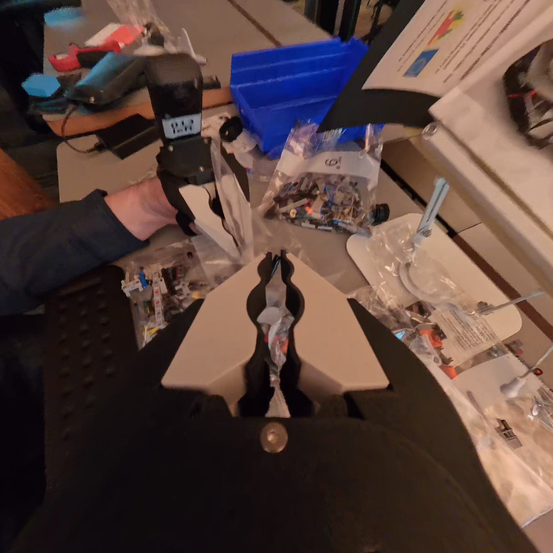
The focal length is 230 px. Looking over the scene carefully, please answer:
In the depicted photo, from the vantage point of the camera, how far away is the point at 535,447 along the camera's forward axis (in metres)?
0.244

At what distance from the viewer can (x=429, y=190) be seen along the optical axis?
43.9 centimetres

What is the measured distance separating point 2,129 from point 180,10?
75.54 inches

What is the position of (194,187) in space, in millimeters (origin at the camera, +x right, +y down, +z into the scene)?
(-88, -95, 247)

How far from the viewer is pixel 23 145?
1.608m

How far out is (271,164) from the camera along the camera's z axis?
45.8 cm

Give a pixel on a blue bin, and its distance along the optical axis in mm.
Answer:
(287, 90), 544 mm

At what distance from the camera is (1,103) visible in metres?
1.849

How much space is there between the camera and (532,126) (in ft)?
0.582

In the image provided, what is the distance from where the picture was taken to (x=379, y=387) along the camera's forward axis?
0.208 feet

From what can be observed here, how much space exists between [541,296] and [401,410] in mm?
458

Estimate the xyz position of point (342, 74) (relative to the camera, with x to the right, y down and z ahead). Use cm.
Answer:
(16.0, -48.7, 56.0)

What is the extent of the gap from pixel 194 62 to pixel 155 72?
3.3 centimetres

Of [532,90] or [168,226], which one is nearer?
[532,90]

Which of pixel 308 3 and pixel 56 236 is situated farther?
pixel 308 3

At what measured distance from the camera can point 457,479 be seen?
0.047 m

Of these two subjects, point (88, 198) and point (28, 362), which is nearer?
point (88, 198)

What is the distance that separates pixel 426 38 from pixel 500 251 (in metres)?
0.322
